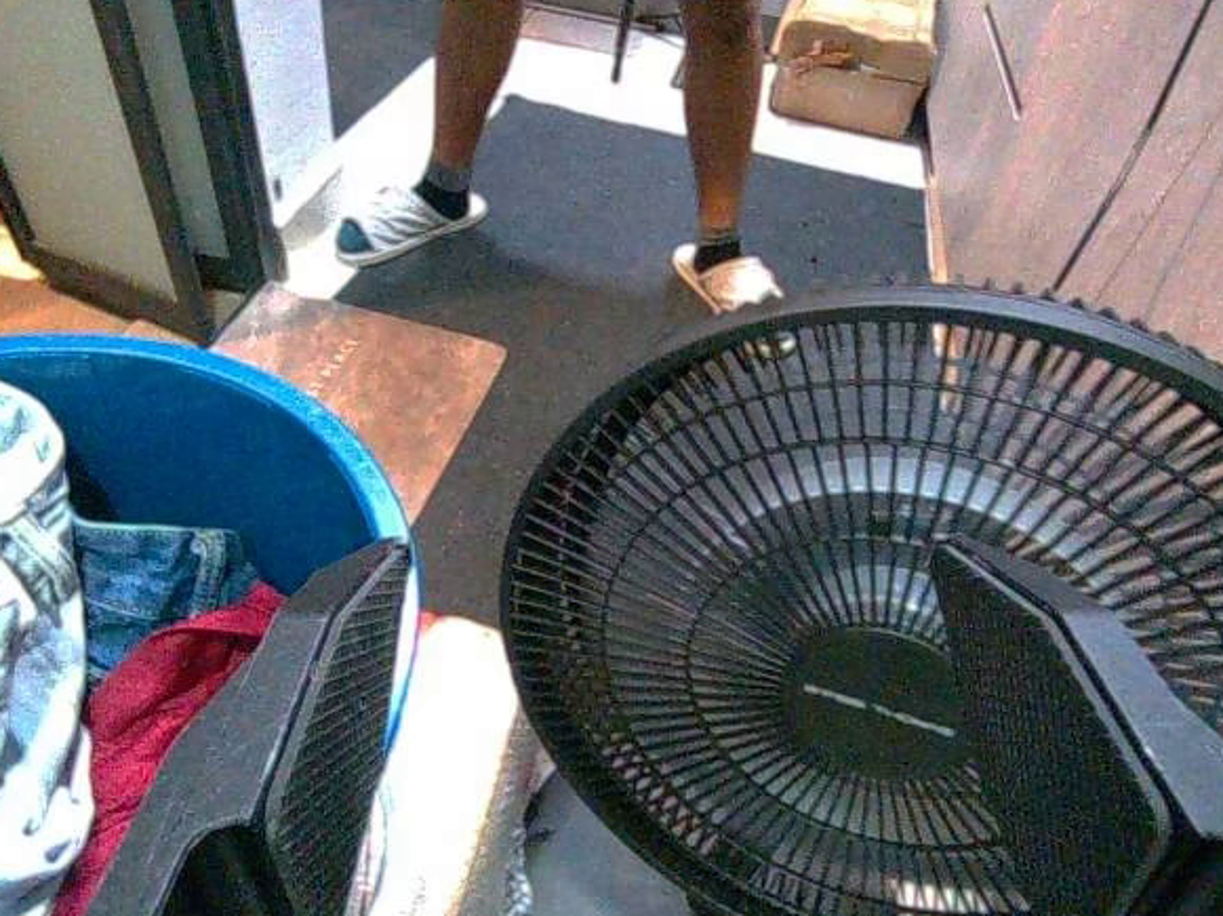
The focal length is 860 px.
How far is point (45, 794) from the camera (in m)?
0.347
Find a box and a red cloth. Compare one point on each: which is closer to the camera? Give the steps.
Box: at (855, 49), depth ≈ 169.5 cm
Red cloth: at (171, 674), depth ≈ 39.6 cm
Compare the depths: 39.6 < 169.5
Closer to the camera: red cloth
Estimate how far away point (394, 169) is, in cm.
152.2
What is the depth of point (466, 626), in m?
0.663
